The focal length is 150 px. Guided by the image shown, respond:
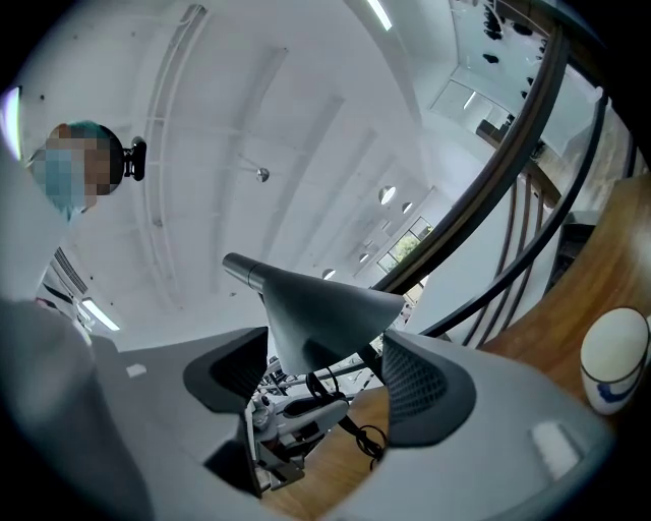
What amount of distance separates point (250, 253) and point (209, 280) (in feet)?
4.837

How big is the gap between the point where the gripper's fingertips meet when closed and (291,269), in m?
6.598

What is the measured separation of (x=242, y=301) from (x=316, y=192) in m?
4.444

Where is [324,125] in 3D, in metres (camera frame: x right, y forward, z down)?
(0.076, 2.776, -2.867)

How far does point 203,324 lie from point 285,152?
526.9 centimetres

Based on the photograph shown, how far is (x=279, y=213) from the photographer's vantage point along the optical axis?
3953mm

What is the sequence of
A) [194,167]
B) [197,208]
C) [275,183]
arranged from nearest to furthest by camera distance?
[194,167]
[197,208]
[275,183]

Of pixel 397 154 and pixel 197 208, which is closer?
pixel 197 208

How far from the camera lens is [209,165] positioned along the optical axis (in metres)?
2.020

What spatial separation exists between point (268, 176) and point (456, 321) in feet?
8.221

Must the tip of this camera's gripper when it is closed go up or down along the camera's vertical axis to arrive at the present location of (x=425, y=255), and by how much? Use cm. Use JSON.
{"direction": "up", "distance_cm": 5.5}

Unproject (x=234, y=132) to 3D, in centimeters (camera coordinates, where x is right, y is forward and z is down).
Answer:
(-141.5, 190.2, -201.3)

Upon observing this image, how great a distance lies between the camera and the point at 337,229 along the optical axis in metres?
6.219

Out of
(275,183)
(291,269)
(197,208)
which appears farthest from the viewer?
(291,269)

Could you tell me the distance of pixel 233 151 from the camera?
6.972 ft

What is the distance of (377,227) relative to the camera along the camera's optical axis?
7228 mm

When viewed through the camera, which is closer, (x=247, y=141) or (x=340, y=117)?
(x=247, y=141)

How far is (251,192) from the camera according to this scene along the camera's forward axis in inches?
118.63

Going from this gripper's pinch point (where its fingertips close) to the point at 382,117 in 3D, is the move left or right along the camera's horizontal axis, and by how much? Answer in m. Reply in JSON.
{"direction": "right", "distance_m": 1.431}

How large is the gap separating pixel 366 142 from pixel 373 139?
0.936 feet

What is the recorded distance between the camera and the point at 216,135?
1748 millimetres

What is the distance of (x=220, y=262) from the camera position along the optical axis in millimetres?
3760

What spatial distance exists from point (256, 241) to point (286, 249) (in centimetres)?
135.5

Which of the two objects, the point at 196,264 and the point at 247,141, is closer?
the point at 247,141

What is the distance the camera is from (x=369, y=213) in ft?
21.101

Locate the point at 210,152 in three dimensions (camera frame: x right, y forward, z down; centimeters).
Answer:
(-179.5, 187.3, -168.4)

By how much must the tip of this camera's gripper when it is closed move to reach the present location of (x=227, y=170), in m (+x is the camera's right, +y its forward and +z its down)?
(-1.692, 2.209, -1.608)
